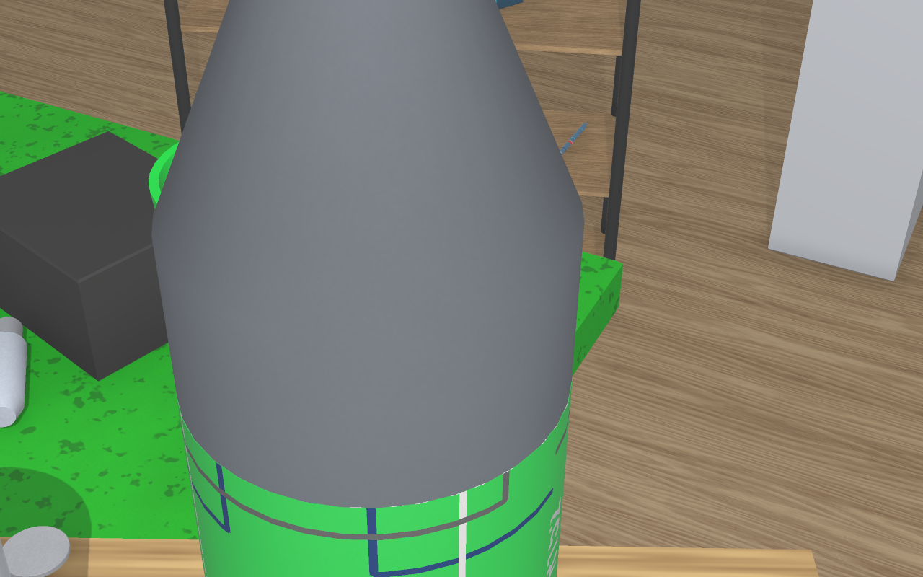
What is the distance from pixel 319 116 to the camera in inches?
7.35

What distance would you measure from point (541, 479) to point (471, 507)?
0.060ft

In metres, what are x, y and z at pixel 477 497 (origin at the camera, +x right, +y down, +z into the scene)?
(0.003, 0.036, 0.220)

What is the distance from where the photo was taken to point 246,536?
22.8 cm

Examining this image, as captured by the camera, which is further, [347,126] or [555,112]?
[555,112]

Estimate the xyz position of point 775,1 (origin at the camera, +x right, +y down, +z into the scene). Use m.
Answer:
(0.704, -0.642, 2.831)

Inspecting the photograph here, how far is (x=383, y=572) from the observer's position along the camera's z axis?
22.4 centimetres

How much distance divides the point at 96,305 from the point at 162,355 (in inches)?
1.57

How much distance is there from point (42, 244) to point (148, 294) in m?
0.04

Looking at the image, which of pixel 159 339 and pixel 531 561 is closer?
pixel 531 561

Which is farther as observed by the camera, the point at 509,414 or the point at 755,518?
the point at 755,518

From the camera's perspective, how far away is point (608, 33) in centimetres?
165.0

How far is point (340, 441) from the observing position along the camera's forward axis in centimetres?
20.6

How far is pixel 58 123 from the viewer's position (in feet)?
2.11

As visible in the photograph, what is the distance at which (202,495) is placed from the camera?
235 millimetres

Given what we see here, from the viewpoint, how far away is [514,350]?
0.678 feet

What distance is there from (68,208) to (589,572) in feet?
0.80
